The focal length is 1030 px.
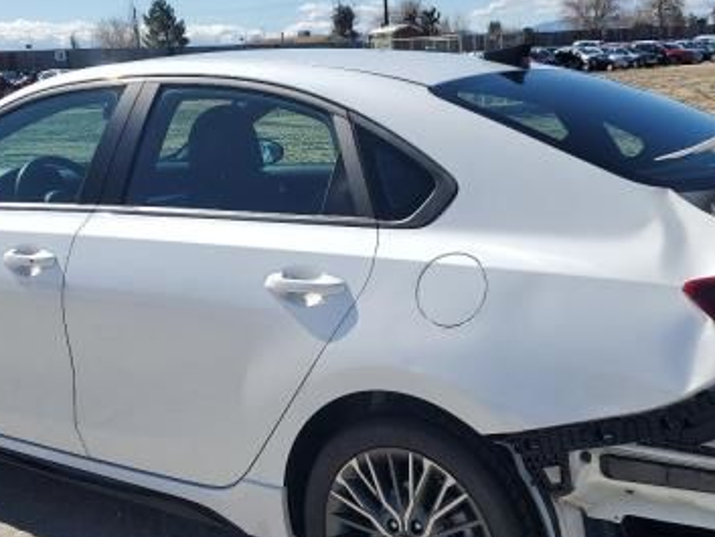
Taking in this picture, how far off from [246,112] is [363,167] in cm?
61

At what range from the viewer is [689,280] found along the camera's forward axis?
2.41 metres

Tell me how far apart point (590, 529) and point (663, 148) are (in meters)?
1.17

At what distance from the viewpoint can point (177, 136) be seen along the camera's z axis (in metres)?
3.47

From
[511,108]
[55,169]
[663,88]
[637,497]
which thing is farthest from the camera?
[663,88]

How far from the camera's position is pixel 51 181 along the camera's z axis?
3788 millimetres

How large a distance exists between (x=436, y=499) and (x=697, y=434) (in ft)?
2.42

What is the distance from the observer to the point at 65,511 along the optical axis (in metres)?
4.07

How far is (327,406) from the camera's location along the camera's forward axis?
2.90m

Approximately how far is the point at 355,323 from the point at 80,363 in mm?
1137

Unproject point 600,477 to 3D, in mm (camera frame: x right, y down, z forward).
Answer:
(596, 512, 2500)

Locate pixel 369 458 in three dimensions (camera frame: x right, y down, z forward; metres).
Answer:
(0.03, 0.53, 2.83)

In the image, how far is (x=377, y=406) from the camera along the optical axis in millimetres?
2817

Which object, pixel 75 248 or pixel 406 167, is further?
pixel 75 248

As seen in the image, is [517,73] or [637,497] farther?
[517,73]

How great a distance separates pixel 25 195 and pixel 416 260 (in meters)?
1.80

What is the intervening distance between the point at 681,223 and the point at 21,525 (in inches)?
109

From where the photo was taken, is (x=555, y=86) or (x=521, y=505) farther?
(x=555, y=86)

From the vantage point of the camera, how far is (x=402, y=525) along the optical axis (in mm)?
2830

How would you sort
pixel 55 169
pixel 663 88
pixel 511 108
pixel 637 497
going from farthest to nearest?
pixel 663 88
pixel 55 169
pixel 511 108
pixel 637 497

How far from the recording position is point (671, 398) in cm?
236

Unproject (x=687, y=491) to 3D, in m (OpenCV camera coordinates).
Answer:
(0.79, 0.53, 2.43)

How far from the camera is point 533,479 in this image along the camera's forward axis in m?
2.57
